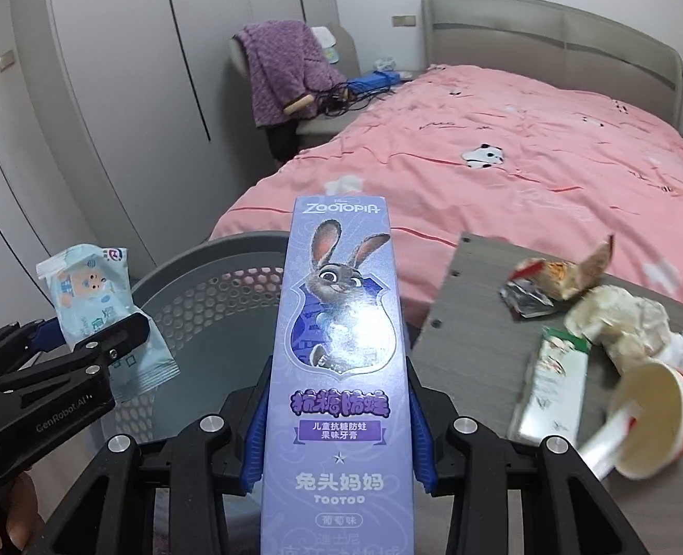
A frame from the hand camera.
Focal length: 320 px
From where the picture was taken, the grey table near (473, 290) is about 24.8 centimetres away.
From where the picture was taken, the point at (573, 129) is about 73.4 centimetres away.
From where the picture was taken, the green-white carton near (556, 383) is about 15.1 centimetres away.
